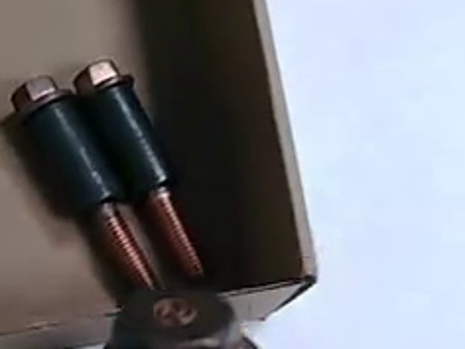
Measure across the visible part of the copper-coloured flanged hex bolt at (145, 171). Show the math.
True size ≈ 1.6 cm
Endpoints: (125, 181), (168, 161)
Size in the image = √((168 − 125)² + (181 − 161)²) = 47 px
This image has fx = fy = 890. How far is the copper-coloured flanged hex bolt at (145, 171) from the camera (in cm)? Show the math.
Depth = focal length × true size ÷ size in the image = 890 × 1.6 ÷ 47 = 30.3 cm
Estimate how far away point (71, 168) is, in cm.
29.2
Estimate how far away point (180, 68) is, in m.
0.323
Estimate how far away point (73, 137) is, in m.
0.294
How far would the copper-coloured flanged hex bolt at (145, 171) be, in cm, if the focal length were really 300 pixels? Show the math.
Depth = focal length × true size ÷ size in the image = 300 × 1.6 ÷ 47 = 10.2 cm
